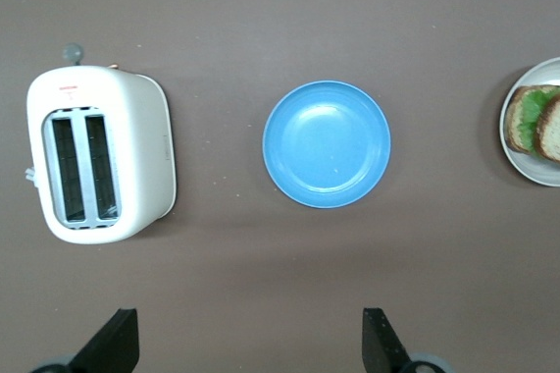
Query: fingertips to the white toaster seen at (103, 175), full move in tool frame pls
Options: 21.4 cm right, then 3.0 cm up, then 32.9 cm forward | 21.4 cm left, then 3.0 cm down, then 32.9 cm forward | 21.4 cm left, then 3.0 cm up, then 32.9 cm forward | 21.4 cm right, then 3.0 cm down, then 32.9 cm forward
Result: 21.4 cm left, then 3.0 cm up, then 32.9 cm forward
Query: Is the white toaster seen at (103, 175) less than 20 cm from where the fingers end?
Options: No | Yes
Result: No
